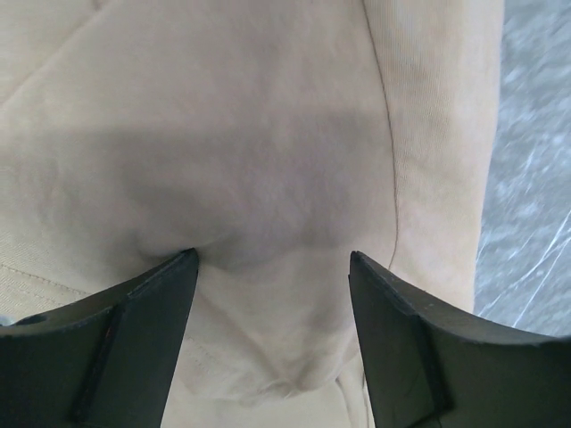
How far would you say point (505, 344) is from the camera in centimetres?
4.4

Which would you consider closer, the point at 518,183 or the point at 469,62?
the point at 469,62

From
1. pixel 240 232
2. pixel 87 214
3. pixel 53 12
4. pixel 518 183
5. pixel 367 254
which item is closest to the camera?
pixel 53 12

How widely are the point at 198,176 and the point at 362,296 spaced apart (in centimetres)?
7.5

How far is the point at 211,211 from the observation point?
0.455 ft

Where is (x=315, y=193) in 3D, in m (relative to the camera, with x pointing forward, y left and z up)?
(0.159, -0.014, 0.010)

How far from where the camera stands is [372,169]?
16.9 cm

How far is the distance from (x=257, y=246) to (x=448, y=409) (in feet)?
0.340

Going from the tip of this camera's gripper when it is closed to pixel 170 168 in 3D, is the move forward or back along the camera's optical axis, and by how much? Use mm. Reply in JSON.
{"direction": "back", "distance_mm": 21}

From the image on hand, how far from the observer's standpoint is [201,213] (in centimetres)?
13.7

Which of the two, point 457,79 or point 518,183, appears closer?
point 457,79

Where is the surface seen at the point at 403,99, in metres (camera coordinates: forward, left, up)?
(0.155, -0.053, 0.052)

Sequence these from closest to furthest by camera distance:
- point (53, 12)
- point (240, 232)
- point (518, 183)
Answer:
point (53, 12) → point (240, 232) → point (518, 183)

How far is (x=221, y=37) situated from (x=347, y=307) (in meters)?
0.147

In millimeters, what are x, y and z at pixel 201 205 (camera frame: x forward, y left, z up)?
(136, 32, 4)

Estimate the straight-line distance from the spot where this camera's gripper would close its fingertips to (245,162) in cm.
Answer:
4.1

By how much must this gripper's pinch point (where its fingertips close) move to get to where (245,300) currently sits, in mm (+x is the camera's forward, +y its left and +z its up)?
(22, 13, -24)

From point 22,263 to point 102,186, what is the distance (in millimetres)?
43

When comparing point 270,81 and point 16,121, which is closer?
point 16,121

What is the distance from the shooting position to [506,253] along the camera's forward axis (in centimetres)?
24.7

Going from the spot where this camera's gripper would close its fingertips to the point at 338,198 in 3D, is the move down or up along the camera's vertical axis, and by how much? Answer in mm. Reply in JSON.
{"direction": "up", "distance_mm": 26}

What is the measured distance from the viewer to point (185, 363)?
174 mm

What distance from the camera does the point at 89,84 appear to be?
111 mm

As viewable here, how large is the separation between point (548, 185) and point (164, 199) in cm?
24.6

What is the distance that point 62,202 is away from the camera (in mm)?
121

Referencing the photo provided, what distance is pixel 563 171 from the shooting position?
9.14 inches

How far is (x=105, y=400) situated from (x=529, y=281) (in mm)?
309
